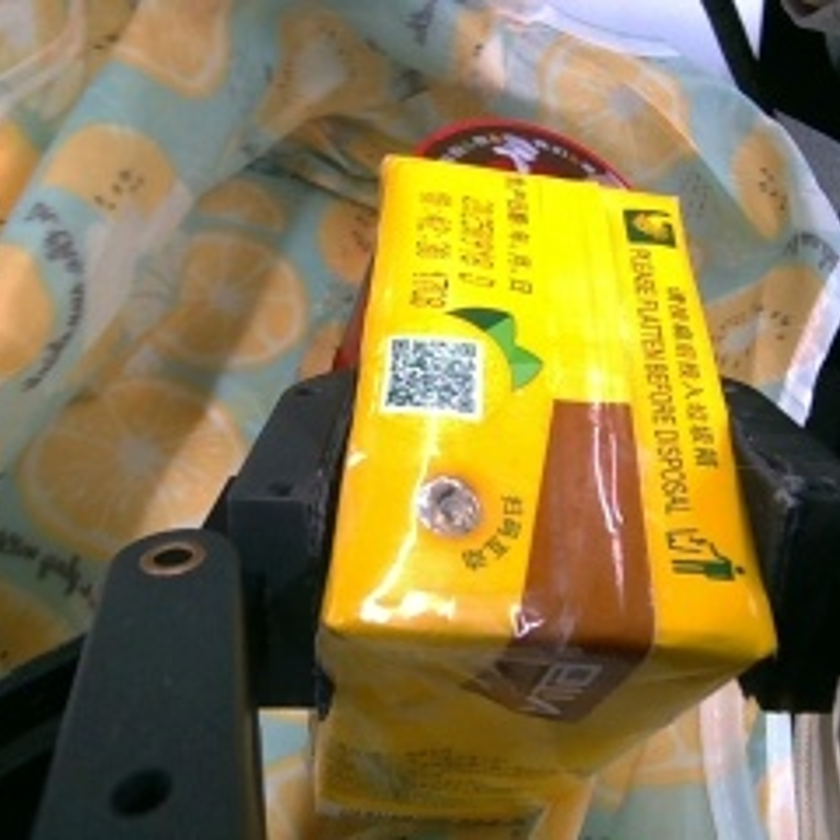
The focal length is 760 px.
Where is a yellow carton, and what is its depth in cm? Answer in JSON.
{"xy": [547, 603], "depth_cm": 6.5}
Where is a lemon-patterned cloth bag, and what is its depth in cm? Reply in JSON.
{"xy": [26, 271], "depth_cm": 12.6}
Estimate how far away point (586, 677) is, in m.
0.068
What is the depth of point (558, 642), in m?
0.064
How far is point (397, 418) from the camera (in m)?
0.074
